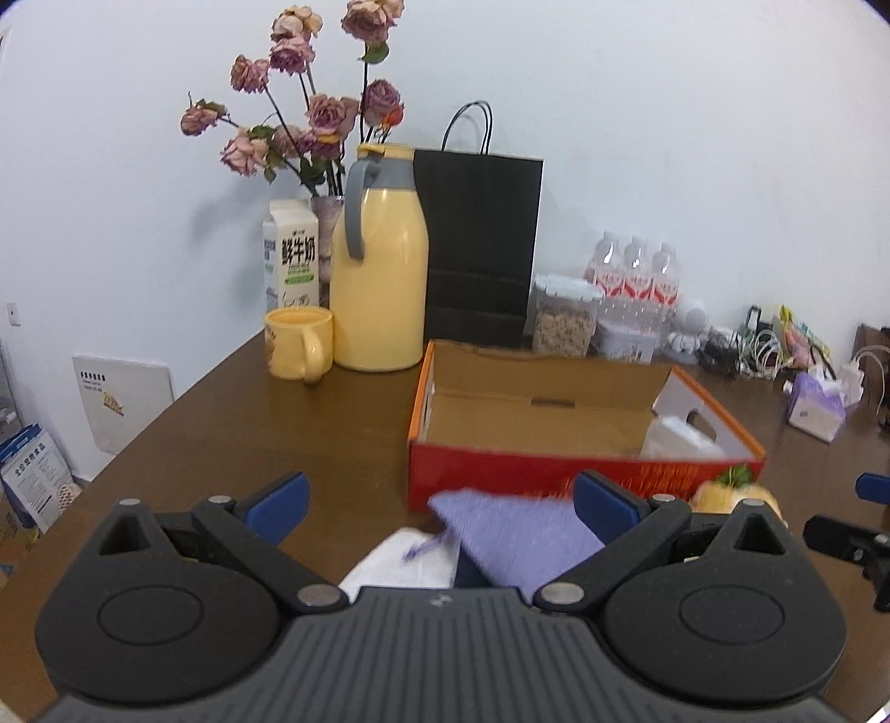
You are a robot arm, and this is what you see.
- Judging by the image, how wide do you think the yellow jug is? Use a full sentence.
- Width-wise, the yellow jug comes in at 0.133 m.
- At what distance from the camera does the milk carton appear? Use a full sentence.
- The depth of the milk carton is 0.585 m.
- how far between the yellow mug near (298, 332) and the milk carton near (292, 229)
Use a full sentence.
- The segment joining the yellow mug near (298, 332) and the milk carton near (292, 229) has a length of 0.194 m.
